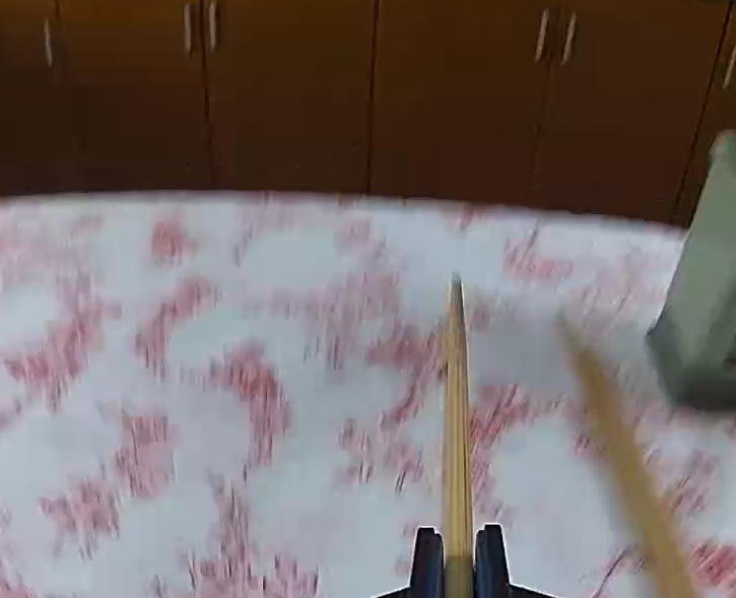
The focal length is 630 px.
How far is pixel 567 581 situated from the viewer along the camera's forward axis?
18.1 centimetres

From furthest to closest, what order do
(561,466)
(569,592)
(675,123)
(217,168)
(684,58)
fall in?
(217,168) > (675,123) > (684,58) > (561,466) > (569,592)

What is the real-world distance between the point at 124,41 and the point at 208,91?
0.24 m

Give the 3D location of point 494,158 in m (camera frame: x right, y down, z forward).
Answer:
(0.285, -0.329, 1.411)

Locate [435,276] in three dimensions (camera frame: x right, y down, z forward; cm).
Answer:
(3.3, -1.1, 30.9)

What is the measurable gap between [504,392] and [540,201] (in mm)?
1292

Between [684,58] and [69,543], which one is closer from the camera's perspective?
[69,543]

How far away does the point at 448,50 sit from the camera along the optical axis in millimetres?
1265

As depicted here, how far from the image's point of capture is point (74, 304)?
0.976 ft

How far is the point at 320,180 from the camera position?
1485 mm

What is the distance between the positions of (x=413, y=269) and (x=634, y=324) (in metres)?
0.11

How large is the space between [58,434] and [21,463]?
2.0cm

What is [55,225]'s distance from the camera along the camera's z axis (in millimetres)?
361

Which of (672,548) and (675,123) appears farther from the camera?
(675,123)

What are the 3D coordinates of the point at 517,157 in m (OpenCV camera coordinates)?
(0.335, -0.333, 1.400)

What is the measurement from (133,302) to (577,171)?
1.29 metres

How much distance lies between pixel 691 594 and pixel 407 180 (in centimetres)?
135.4

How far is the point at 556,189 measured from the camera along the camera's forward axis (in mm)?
1437

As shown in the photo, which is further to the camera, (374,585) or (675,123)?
(675,123)

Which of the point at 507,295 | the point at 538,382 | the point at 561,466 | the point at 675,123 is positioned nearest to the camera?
the point at 561,466

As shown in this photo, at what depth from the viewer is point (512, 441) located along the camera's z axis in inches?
9.03

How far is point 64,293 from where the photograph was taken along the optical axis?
305mm

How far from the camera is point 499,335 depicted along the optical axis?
0.28 metres
